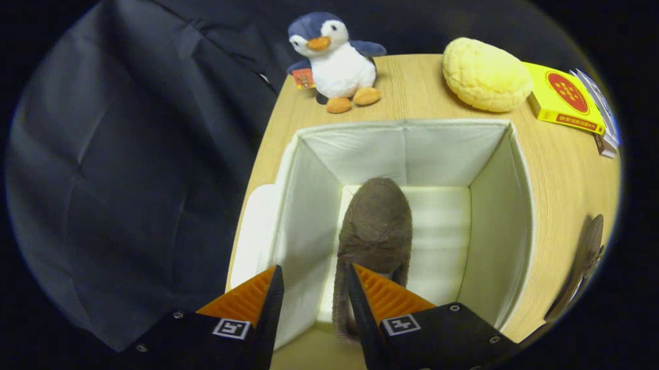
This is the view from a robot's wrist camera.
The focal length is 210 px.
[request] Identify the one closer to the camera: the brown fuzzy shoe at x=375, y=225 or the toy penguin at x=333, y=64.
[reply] Looks like the brown fuzzy shoe.
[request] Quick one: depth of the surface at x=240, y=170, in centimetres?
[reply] Depth: 82.0 centimetres.
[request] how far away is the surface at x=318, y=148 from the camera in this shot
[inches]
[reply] Approximately 8.6 inches.
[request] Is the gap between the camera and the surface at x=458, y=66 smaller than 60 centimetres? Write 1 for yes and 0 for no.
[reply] 1
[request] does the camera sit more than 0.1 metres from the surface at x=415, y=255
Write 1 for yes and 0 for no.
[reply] 1
